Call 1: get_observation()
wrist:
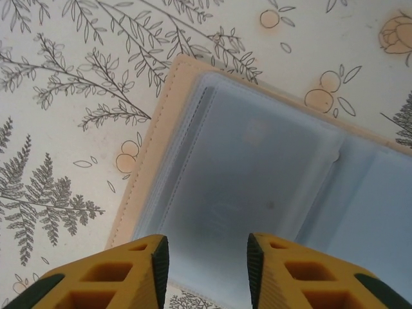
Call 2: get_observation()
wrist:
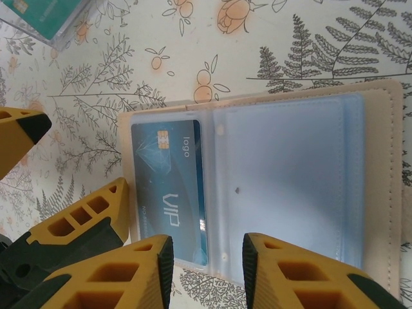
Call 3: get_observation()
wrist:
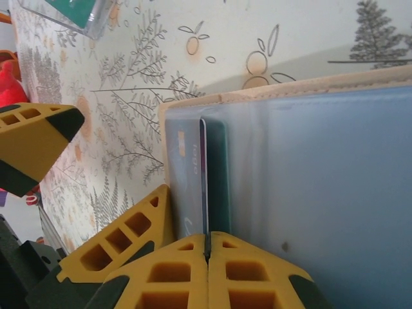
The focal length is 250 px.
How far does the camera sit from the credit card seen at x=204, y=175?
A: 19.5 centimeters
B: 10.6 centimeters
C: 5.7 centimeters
B
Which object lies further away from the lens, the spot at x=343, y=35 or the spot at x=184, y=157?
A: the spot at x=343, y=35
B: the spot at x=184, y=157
B
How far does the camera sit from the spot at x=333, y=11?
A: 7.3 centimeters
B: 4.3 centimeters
A
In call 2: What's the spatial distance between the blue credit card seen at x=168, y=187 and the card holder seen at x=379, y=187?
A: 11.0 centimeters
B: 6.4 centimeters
A
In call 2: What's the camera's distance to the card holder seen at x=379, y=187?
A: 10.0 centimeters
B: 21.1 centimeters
A
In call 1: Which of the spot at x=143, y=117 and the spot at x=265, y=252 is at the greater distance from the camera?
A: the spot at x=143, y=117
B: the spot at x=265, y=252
A
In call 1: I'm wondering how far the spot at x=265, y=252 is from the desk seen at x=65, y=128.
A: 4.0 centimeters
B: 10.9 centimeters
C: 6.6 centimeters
B
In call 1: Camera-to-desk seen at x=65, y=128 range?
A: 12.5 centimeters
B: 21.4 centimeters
A
